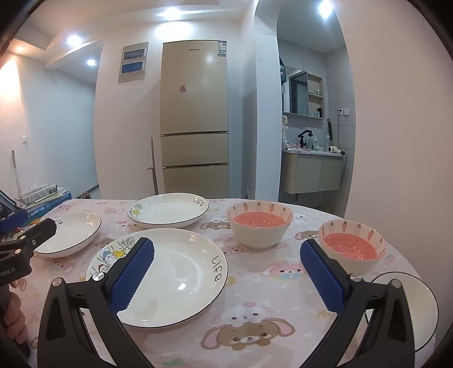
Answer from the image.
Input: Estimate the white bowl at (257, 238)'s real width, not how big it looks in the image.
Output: 9.6 cm
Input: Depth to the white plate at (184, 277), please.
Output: 21.9 cm
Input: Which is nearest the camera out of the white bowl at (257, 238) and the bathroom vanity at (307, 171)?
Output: the white bowl
